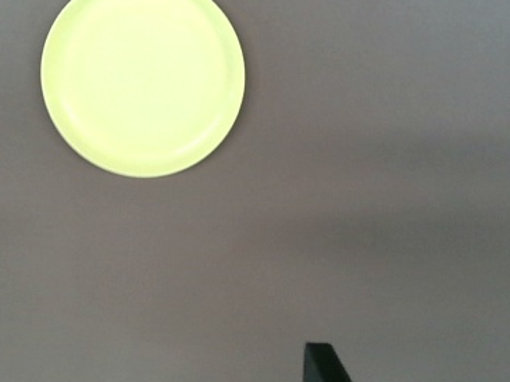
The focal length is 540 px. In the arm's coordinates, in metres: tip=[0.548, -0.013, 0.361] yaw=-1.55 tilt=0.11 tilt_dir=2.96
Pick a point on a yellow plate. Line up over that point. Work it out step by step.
Yellow plate: pixel (142, 57)
Spot straight below the gripper: (179, 139)
Gap right in the picture ≈ -0.032 m
Gap up in the picture ≈ 0.076 m
Picture right, in the arm's axes = (cos(yaw), sin(yaw)) = (cos(-1.55), sin(-1.55)) = (0.021, -1.000)
Picture up, in the arm's axes = (-sin(yaw), cos(yaw)) = (1.000, 0.021)
Move = gap right * picture right + gap up * picture up = -0.032 * (0.021, -1.000) + 0.076 * (1.000, 0.021) = (0.075, 0.034) m
Target = tip + move = (0.548, -0.013) + (0.075, 0.034) = (0.623, 0.021) m
Distance to move = sqrt(0.075^2 + 0.034^2) = 0.082 m
Lined up to begin with (within 0.02 m)? 0.082 >= 0.02, so no
